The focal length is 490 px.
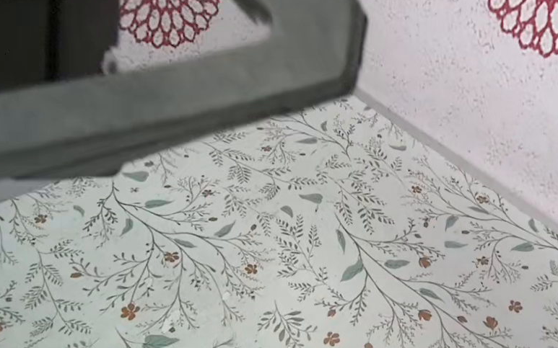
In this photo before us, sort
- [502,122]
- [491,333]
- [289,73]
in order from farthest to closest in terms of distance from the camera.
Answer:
[502,122], [491,333], [289,73]

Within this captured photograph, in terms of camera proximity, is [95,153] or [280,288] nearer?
[95,153]

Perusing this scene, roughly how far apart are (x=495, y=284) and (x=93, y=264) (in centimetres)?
45.0

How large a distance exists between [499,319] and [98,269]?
1.449 feet

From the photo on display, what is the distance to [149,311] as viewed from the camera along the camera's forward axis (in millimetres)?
534

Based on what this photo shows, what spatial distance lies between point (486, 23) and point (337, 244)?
1.098ft

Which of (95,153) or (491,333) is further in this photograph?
(491,333)

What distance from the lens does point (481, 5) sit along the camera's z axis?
624mm

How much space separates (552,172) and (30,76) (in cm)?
64.3

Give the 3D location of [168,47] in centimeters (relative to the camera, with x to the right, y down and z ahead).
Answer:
(-14.1, -15.8, 78.6)

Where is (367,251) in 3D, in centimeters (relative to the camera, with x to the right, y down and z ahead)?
(10.7, 8.8, 57.2)

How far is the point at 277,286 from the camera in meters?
0.543

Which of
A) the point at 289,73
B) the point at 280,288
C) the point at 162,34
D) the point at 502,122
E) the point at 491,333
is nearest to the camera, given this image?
the point at 289,73

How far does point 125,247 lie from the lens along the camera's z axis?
60.5 centimetres

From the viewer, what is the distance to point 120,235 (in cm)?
61.9

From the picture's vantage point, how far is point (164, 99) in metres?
0.094

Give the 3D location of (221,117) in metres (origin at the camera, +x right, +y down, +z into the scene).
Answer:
(-0.009, -0.009, 0.096)

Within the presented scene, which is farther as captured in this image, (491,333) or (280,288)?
(280,288)

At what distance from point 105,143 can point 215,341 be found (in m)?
0.433

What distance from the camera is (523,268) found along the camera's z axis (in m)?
0.531

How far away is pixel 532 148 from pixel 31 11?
2.101ft

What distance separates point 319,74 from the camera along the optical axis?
0.301ft

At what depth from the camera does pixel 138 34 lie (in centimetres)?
75.8
